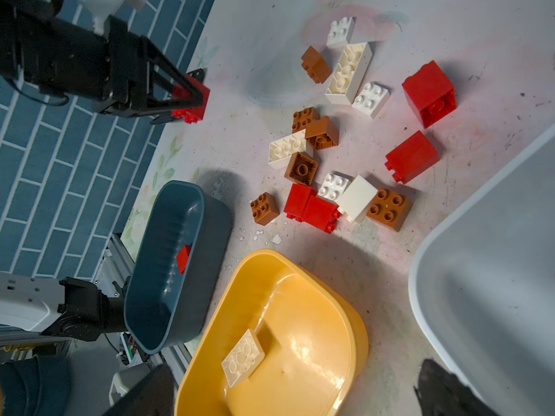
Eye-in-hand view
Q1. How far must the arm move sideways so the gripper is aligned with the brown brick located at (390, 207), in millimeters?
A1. Right by 101 mm

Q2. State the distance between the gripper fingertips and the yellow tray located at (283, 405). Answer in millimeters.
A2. About 238 mm

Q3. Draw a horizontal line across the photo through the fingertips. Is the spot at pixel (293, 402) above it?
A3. No

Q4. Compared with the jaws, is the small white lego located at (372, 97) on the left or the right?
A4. Right

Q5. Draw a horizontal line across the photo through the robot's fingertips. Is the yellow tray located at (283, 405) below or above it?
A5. Below

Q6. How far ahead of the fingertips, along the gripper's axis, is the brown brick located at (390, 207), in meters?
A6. About 0.168 m

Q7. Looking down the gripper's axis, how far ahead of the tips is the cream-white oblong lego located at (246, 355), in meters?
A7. About 0.153 m

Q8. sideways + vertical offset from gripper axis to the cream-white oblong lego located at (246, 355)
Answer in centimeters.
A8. Left by 5.2 cm and down by 18.3 cm

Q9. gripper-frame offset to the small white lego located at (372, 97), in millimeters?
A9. Right by 101 mm, up by 86 mm and forward by 267 mm

